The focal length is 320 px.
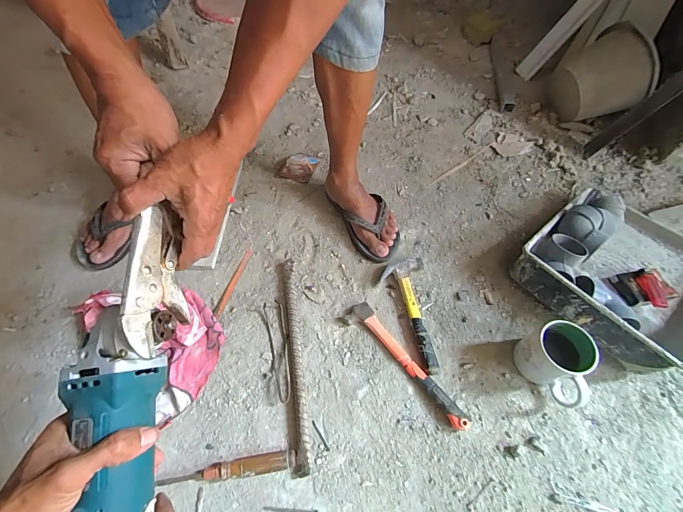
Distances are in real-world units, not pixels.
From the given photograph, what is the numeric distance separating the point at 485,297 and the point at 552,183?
1.352 ft

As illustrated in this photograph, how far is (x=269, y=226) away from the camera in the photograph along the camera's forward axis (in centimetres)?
70.5

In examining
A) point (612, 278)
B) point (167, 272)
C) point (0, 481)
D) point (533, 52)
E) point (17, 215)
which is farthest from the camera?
point (533, 52)

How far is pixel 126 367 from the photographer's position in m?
0.277

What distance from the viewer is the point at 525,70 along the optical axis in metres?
1.067

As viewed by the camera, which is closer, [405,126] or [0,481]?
[0,481]

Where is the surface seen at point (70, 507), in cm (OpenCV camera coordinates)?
(-19.9, 18.5, 23.4)

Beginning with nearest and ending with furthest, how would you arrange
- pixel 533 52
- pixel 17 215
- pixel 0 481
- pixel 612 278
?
pixel 0 481 < pixel 612 278 < pixel 17 215 < pixel 533 52

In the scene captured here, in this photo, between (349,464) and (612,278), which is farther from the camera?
(612,278)

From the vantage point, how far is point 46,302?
0.603 metres

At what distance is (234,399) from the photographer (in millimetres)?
519

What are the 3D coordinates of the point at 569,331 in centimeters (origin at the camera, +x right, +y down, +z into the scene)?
(35.3, 11.7, 49.5)

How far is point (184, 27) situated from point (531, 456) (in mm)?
1598

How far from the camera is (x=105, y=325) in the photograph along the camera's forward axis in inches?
11.36

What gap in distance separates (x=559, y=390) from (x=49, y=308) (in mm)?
914

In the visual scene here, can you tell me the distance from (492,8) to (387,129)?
2.421 ft

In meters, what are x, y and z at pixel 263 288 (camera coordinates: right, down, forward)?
(-0.155, 0.064, 0.633)

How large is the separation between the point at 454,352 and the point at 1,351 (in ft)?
2.612

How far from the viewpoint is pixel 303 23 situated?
0.865 feet

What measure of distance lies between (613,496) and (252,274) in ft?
2.210

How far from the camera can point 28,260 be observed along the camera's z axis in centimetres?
66.7

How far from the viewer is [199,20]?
4.077 ft

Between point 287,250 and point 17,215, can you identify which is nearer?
point 287,250
